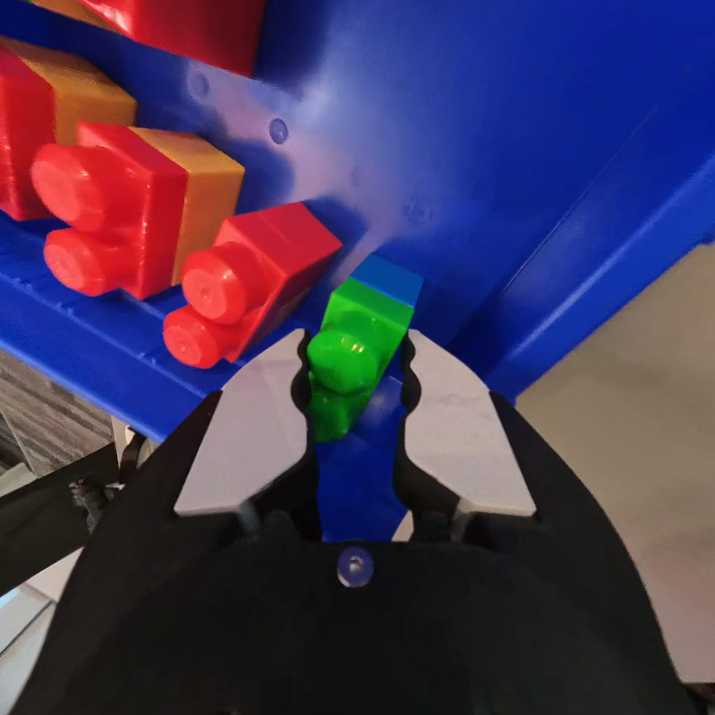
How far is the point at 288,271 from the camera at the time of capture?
0.12 m

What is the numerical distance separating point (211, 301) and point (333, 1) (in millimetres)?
122

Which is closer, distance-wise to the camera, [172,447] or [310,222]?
[172,447]

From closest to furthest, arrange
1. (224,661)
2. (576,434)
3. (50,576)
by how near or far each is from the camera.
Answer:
1. (224,661)
2. (576,434)
3. (50,576)

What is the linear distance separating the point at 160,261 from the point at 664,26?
0.20m

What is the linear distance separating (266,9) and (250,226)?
0.09 meters

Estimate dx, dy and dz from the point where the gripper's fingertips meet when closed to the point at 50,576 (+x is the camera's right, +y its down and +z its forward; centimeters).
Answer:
(-334.2, 239.3, 311.9)

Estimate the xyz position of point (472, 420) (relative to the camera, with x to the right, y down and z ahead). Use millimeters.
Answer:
(31, 17, 81)

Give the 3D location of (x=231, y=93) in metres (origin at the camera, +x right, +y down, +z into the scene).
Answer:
(-0.059, -0.123, 0.140)

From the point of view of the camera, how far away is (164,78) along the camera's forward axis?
146 mm

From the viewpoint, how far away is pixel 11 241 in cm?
15.5

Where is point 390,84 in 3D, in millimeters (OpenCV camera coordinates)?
(13, -109, 120)

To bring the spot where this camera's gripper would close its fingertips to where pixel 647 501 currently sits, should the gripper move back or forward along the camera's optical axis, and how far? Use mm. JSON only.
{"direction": "forward", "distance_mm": 41}

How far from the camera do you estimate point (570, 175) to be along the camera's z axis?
116 millimetres

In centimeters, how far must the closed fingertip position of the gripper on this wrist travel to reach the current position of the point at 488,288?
6.9

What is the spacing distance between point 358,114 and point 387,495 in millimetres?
171

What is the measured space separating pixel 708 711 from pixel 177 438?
3.048 ft

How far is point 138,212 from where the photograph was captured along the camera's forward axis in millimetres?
120

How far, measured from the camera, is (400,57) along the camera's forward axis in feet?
0.38

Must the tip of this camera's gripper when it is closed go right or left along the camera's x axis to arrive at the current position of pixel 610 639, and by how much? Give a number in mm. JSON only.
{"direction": "right", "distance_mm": 38}

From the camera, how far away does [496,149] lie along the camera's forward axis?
0.392 ft

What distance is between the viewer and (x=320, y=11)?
115mm

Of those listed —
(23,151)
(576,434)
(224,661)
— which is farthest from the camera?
(576,434)

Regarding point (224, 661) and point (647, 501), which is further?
point (647, 501)

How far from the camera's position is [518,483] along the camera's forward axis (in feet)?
0.22

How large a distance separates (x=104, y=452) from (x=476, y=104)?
34.75 inches

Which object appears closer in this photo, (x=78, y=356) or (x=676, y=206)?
(x=676, y=206)
